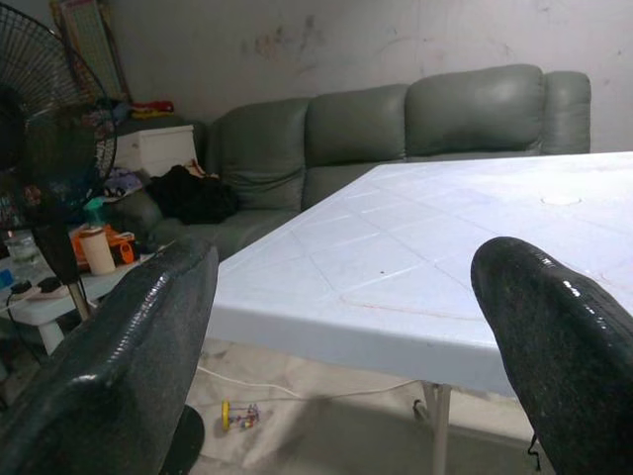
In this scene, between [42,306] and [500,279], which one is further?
[42,306]

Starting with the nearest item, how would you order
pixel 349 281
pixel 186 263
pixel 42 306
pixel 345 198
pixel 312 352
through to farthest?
pixel 186 263, pixel 312 352, pixel 349 281, pixel 345 198, pixel 42 306

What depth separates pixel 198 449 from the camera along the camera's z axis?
108.5cm

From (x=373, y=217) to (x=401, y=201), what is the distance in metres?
0.096

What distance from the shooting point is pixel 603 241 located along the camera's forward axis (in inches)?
16.18

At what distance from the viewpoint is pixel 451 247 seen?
1.441 feet

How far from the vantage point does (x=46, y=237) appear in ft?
2.873

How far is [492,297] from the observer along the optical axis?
9.3cm

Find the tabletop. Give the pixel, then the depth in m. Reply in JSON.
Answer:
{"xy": [396, 278], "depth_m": 0.380}

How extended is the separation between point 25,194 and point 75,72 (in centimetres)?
27.3

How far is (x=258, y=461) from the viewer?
104.2 cm

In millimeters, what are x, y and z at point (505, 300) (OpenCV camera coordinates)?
(41, 14, 87)

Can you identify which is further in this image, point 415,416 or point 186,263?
point 415,416

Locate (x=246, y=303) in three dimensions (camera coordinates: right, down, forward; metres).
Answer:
(-0.063, 0.063, 0.363)

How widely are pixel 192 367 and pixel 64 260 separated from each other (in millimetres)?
990

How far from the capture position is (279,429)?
1.133m

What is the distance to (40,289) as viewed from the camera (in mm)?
1172

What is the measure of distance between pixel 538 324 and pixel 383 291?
286 millimetres
